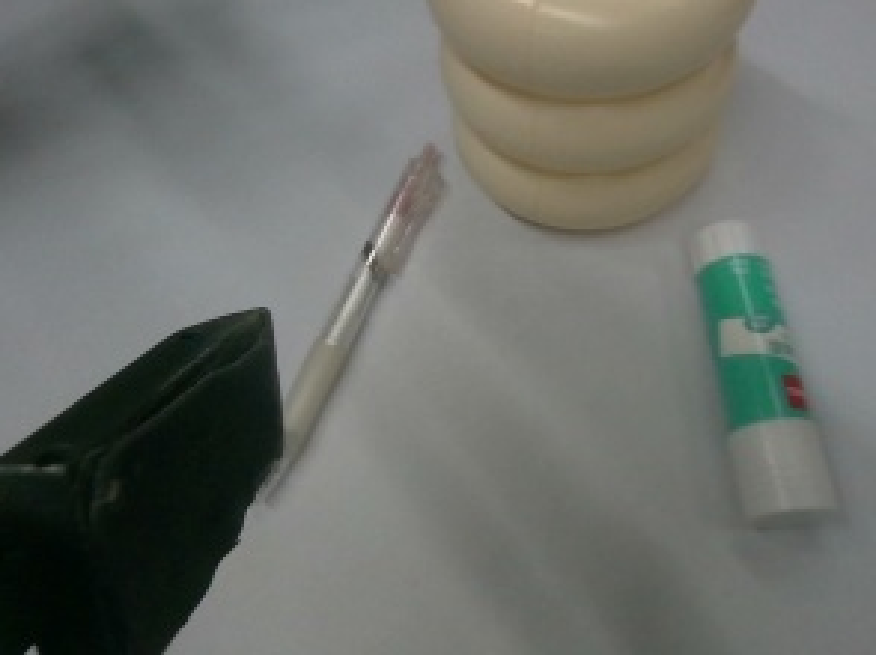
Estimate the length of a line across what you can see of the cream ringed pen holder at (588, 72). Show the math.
Real span: about 9.3 cm
Edges: (445, 84), (731, 84)
Span in the image = 731 - 445 = 286 px
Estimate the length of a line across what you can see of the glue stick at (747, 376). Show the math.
Real span: about 2.2 cm
Edges: (720, 383), (793, 365)
Span in the image = sqrt((793 - 720)^2 + (383 - 365)^2) = 75 px
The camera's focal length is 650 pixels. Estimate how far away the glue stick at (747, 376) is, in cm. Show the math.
Depth = focal length * real span / span in the image = 650 * 2.2 / 75 = 19.1 cm
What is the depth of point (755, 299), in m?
0.203
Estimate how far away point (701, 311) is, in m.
0.229
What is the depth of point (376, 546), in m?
0.195
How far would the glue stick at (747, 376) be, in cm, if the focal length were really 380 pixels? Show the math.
Depth = focal length * real span / span in the image = 380 * 2.2 / 75 = 11.1 cm
